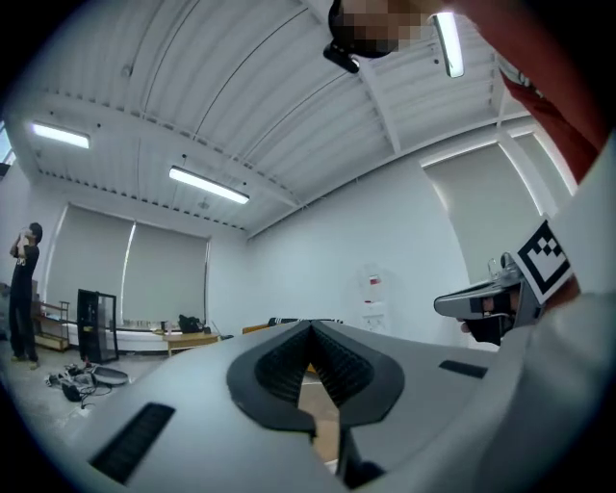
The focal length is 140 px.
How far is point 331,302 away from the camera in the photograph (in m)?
2.111

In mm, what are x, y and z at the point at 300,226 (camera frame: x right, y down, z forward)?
(-135, -390, 2690)

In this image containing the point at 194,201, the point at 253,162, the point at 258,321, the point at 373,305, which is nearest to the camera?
the point at 373,305

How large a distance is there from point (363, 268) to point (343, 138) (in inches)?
70.77

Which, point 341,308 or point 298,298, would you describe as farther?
point 298,298

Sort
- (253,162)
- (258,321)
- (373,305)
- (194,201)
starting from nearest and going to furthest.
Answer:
1. (373,305)
2. (253,162)
3. (194,201)
4. (258,321)

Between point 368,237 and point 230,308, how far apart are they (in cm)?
322.4

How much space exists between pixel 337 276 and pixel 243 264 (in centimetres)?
246.7

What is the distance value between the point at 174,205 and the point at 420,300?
4.518m

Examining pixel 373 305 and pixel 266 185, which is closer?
pixel 373 305

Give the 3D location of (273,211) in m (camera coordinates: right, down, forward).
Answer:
(-0.749, -0.796, 3.091)

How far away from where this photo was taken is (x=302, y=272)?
8.286 feet

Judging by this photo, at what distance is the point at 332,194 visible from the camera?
2.343 meters

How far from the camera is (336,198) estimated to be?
2.292 m

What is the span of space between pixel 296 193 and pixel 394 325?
2651mm

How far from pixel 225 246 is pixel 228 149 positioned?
2238 millimetres

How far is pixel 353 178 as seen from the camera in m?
2.087

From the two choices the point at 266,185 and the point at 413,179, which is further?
the point at 266,185

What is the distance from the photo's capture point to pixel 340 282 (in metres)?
2.072

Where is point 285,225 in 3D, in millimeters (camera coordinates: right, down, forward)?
(-468, -452, 2962)

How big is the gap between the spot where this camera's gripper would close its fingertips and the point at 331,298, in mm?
2164

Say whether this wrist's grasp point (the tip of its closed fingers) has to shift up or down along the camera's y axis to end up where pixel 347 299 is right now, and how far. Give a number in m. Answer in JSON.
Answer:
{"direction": "down", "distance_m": 0.692}

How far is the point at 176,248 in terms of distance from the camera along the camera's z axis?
2447 mm

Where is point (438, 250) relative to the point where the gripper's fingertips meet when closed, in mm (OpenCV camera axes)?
(1498, -16, 1242)

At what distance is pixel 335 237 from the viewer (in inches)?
87.48

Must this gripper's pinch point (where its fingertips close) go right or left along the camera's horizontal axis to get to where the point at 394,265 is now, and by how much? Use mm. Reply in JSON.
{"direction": "right", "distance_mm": 1066}

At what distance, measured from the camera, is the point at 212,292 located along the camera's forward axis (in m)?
2.788
